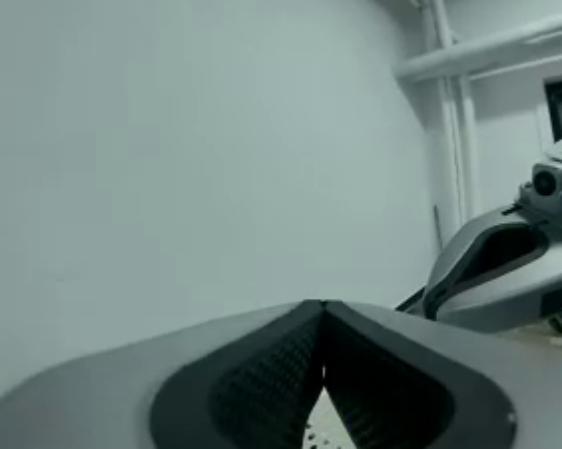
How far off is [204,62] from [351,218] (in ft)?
4.004

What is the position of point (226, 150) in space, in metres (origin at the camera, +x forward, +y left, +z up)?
(1.296, 0.246, 0.318)

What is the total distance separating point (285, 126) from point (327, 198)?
0.482 metres

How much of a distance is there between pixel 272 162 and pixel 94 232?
32.56 inches

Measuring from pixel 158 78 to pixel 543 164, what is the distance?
1260 millimetres

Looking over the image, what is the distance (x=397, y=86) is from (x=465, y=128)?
66.7 cm

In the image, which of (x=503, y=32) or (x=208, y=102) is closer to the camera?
(x=208, y=102)

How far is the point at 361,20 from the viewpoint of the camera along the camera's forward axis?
1.827 metres

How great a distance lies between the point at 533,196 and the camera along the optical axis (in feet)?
0.566

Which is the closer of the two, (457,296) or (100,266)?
(457,296)

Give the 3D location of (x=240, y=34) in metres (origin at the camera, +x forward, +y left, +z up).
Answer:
(1.269, 0.221, 0.903)

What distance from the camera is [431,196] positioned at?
2.522 metres

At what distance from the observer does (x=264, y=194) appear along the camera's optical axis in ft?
4.699

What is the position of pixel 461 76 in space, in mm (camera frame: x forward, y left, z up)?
(1982, -1476, 1165)

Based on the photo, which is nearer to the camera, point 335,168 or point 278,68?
point 278,68

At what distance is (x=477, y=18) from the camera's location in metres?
1.761

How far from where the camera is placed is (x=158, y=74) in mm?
1076

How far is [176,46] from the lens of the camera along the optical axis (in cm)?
109.8

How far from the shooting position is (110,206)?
1.033 metres

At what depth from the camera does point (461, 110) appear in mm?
2069

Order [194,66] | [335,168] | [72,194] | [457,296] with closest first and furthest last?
[457,296] < [72,194] < [194,66] < [335,168]

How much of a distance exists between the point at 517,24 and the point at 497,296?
2.691 meters

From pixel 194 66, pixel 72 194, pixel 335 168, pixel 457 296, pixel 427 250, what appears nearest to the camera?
pixel 457 296
